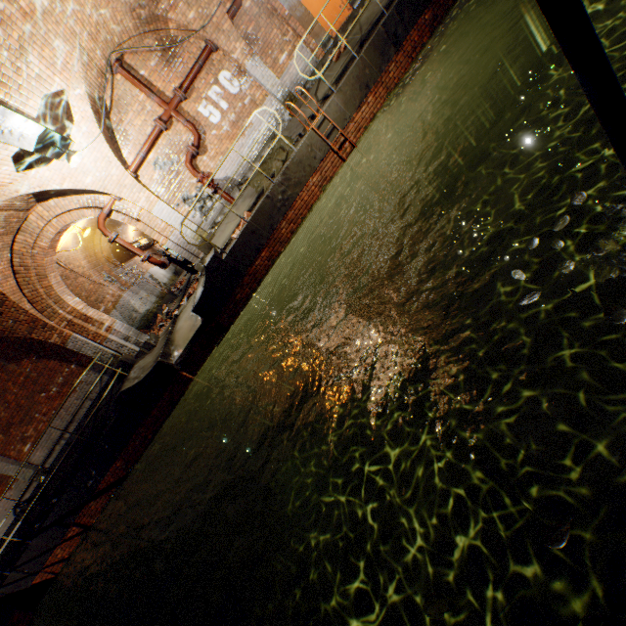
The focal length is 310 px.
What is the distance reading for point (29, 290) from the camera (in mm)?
9164

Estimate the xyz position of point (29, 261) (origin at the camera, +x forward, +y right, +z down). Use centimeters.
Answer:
(898, -812, -147)

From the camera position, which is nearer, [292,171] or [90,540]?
[292,171]

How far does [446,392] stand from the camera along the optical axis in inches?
279

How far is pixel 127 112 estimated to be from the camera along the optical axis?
8.72m

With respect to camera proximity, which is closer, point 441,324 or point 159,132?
point 441,324

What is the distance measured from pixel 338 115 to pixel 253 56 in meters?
3.37

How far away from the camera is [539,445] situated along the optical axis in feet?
17.2

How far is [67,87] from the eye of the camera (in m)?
6.82

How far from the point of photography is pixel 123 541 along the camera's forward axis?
1012 centimetres

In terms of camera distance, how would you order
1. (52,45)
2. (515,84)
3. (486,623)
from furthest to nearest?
1. (515,84)
2. (52,45)
3. (486,623)

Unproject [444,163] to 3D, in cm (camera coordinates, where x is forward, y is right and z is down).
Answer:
(948, 399, -452)

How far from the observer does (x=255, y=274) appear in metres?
8.82

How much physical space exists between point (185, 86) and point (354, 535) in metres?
12.4

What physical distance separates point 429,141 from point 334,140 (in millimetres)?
3007

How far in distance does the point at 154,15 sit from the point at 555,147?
1051 cm

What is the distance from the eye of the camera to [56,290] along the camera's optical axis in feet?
31.2

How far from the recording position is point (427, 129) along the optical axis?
9.02 meters

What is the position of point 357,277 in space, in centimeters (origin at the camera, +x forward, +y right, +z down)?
(976, 139, -111)

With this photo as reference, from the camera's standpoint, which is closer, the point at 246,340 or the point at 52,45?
the point at 52,45

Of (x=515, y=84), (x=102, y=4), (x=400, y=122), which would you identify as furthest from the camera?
(x=515, y=84)

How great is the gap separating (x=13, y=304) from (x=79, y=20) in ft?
23.6

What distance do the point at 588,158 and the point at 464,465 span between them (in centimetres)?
757
